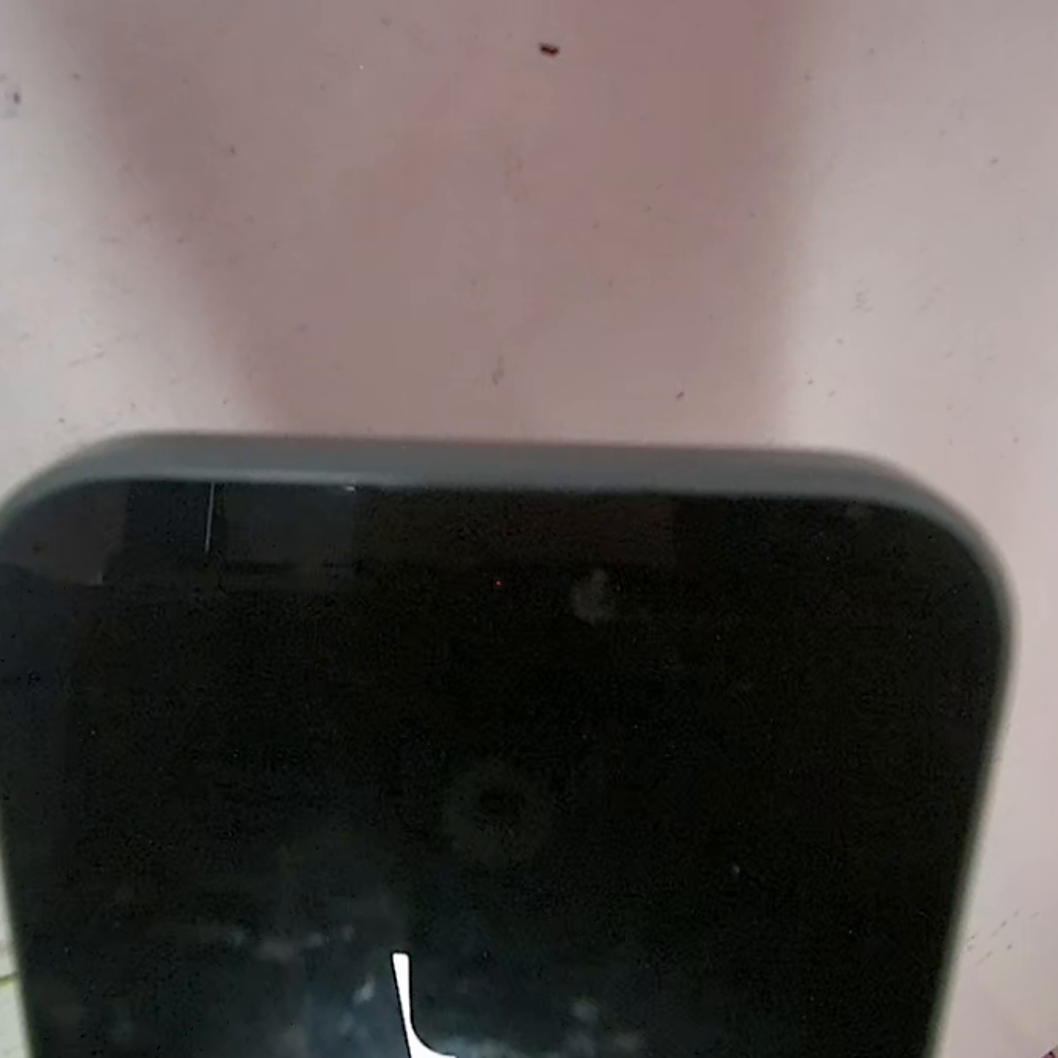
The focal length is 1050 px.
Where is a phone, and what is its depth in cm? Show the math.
Location: (487, 761)
Opposite edges: (19, 965), (946, 965)
Span in the image = 946 − 19 = 927 px
Real span ≈ 7.2 cm
Depth = focal length × real span ÷ span in the image = 1050 × 7.2 ÷ 927 = 8.2 cm
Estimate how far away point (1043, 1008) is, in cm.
62.3
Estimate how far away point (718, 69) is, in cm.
15.4
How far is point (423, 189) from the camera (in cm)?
14.3
